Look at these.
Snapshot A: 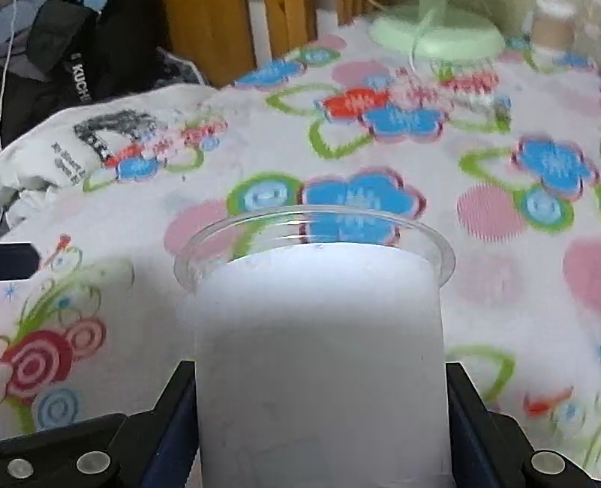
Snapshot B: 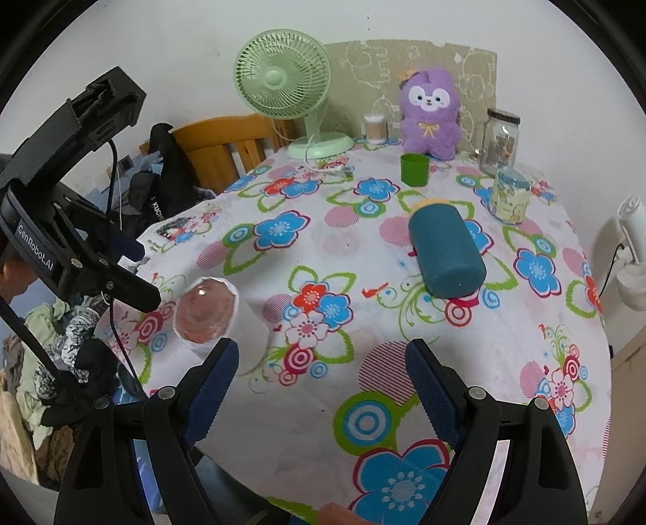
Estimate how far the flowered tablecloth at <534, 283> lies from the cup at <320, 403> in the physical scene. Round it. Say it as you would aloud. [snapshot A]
twenty-two centimetres
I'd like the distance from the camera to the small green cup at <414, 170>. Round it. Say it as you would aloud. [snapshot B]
thirty-seven centimetres
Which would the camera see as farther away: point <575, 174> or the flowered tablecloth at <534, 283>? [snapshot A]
point <575, 174>
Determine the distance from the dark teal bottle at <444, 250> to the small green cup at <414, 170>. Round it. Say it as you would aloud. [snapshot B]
twenty-two centimetres
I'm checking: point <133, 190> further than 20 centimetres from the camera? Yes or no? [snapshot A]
yes
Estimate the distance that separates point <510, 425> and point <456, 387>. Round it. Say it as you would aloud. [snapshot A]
two centimetres
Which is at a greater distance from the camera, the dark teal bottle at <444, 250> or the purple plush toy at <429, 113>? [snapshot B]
the purple plush toy
